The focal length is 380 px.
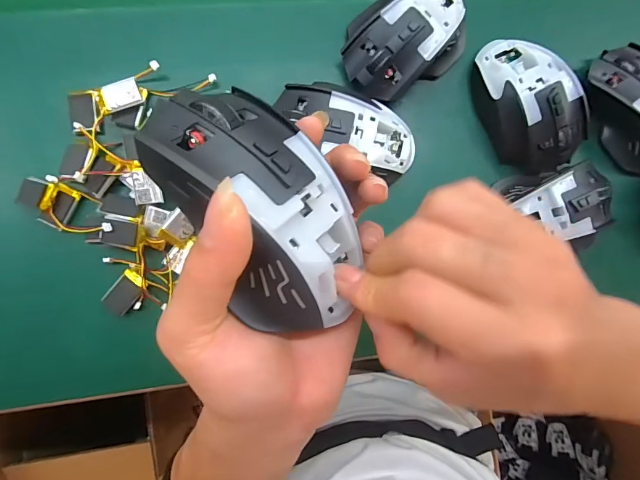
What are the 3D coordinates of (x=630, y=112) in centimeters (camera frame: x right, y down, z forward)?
(25.8, -10.6, 30.8)

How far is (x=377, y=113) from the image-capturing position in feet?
0.940

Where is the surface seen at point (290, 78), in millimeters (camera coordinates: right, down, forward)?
(-25, -135, 318)

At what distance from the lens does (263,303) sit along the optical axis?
152mm

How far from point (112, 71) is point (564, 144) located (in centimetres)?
37.9

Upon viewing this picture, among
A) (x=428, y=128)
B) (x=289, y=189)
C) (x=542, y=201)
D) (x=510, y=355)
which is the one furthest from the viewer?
(x=428, y=128)

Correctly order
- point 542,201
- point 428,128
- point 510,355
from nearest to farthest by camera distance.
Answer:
1. point 510,355
2. point 542,201
3. point 428,128

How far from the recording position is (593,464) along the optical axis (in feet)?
2.952

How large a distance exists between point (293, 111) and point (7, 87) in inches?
9.21

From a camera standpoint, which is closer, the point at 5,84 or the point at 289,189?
the point at 289,189

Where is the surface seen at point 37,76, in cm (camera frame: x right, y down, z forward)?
(-22.8, -13.3, 31.4)

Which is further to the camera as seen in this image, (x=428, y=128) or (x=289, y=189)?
(x=428, y=128)

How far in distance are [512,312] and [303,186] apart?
8.7 centimetres

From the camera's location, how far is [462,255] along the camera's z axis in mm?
132

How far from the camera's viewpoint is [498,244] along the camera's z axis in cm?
13.3

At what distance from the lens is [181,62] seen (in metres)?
0.319

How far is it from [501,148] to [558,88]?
58 millimetres

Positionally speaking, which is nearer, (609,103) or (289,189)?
(289,189)

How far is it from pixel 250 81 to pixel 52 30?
6.37 inches

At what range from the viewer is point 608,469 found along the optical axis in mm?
879

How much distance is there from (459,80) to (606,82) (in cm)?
12.4

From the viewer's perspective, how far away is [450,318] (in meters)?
0.129

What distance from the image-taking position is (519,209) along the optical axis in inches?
11.52
